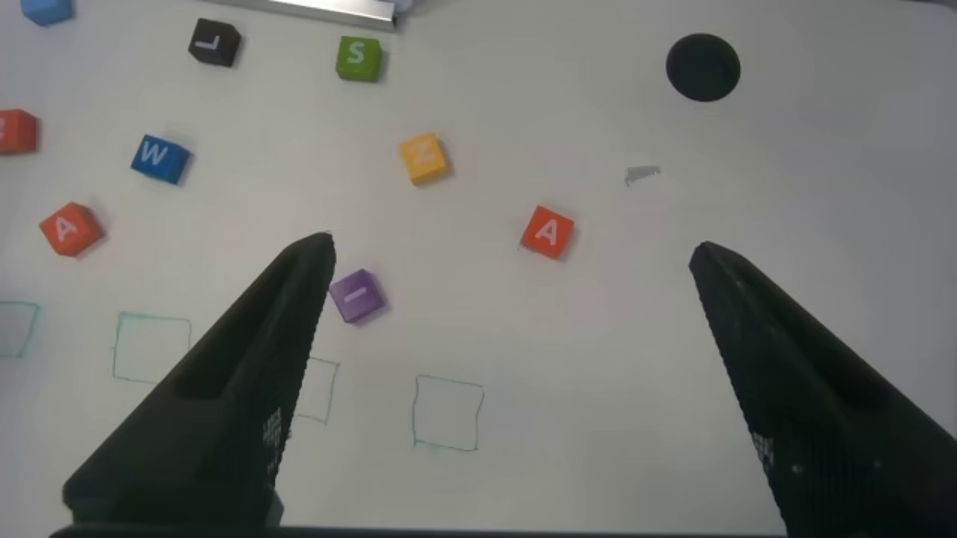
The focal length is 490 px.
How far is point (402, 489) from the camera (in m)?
0.346
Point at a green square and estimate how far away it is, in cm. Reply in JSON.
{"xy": [361, 51], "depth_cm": 37.8}
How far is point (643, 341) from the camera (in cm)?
35.9
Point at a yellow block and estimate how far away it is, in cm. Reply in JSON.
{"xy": [420, 150], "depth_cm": 36.6}
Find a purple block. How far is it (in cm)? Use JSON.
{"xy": [356, 296], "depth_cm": 35.2}
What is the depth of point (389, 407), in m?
0.355
